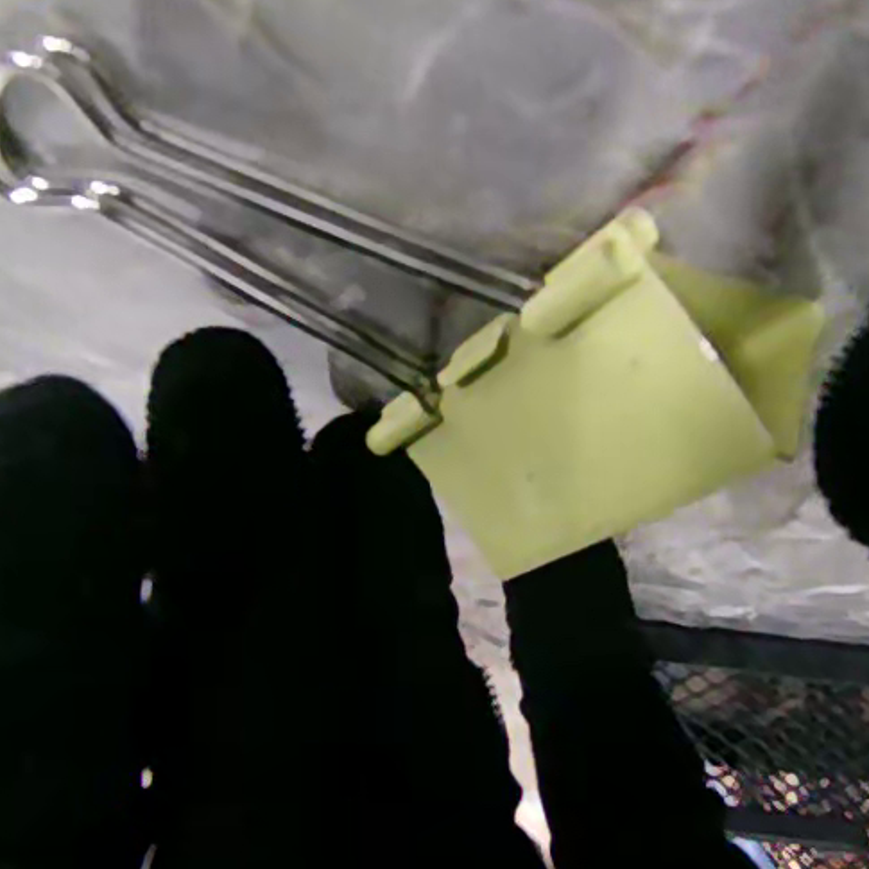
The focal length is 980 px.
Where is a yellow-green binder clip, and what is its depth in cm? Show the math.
Pixel: (602, 416)
Edge pixels: (530, 298), (696, 500)
Size in pixels = sqrt((696 - 530)**2 + (500 - 298)**2) = 261 px
Physical size ~ 2.6 cm
Depth = focal length * physical size / size in pixels = 980 * 2.6 / 261 = 9.8 cm
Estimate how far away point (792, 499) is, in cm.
14.5
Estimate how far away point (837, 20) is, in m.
0.072
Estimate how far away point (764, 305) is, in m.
0.094
